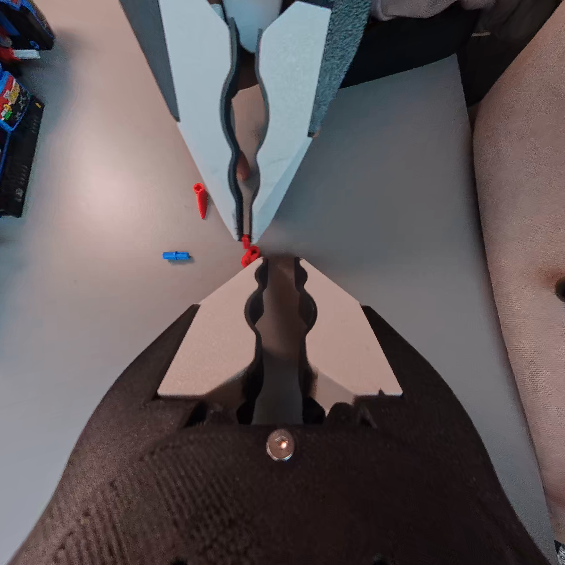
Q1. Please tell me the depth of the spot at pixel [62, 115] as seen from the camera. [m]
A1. 0.183 meters

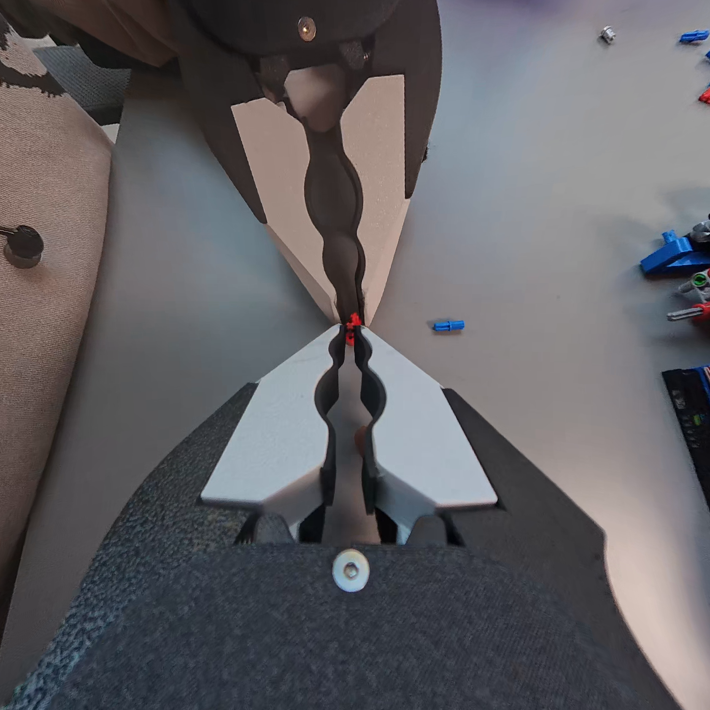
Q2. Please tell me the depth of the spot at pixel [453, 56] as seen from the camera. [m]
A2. 0.224 meters

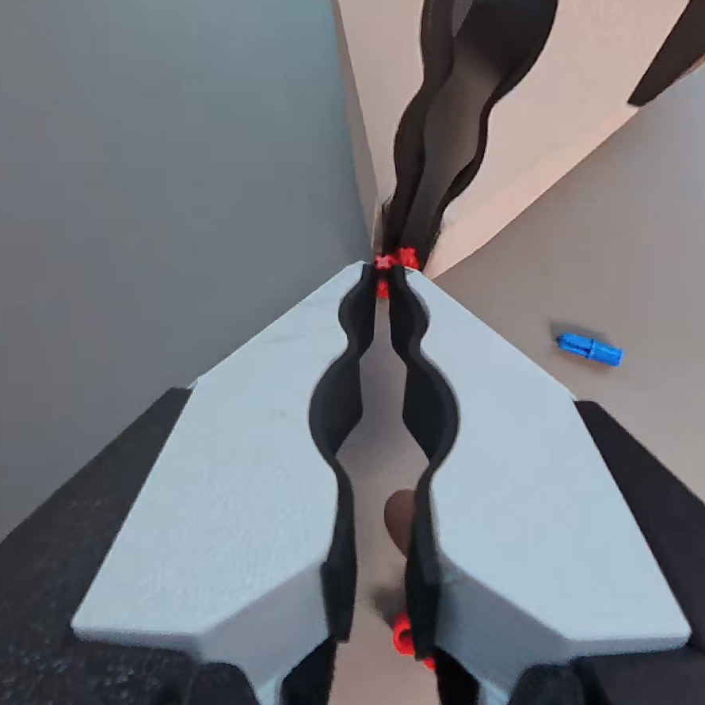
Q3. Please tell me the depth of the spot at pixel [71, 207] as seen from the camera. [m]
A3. 0.172 meters

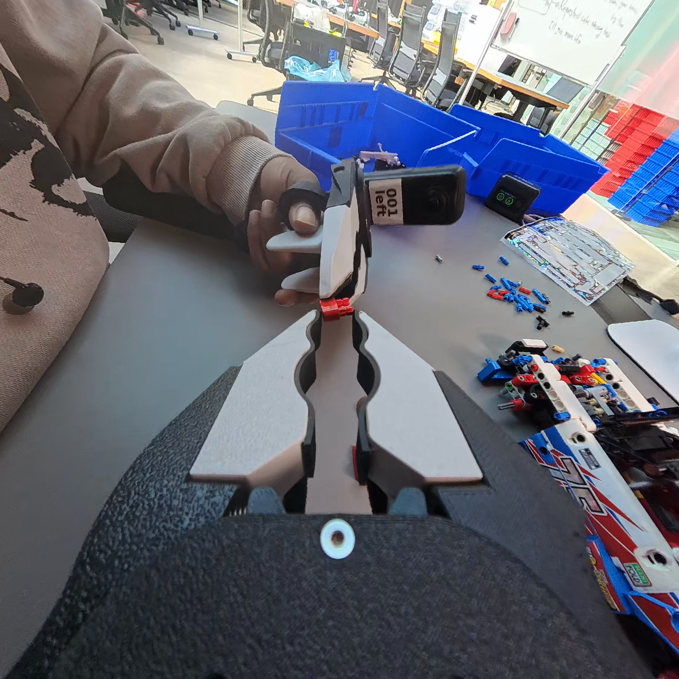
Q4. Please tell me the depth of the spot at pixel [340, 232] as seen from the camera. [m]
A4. 0.162 meters

